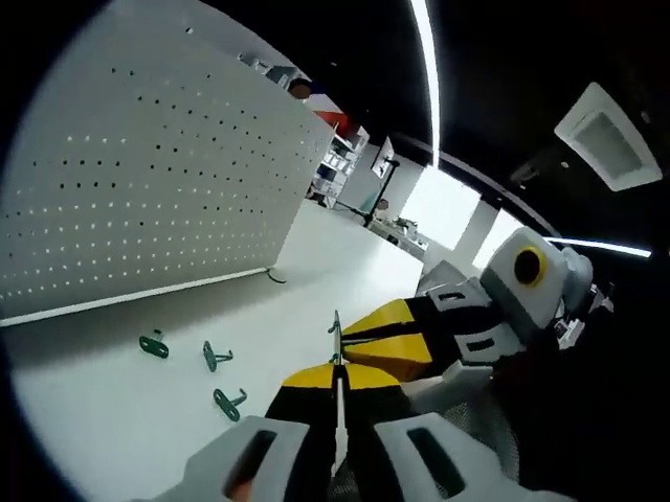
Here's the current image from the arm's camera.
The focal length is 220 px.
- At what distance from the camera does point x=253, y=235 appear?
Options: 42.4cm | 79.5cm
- 42.4cm
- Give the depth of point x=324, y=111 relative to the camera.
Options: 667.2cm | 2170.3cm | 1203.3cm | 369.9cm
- 369.9cm
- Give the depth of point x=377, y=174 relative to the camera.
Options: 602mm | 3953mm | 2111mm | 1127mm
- 2111mm
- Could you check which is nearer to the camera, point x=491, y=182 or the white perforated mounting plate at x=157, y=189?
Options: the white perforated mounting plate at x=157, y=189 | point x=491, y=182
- the white perforated mounting plate at x=157, y=189
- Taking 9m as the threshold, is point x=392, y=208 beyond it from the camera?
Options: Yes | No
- No
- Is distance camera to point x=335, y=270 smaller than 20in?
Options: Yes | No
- No
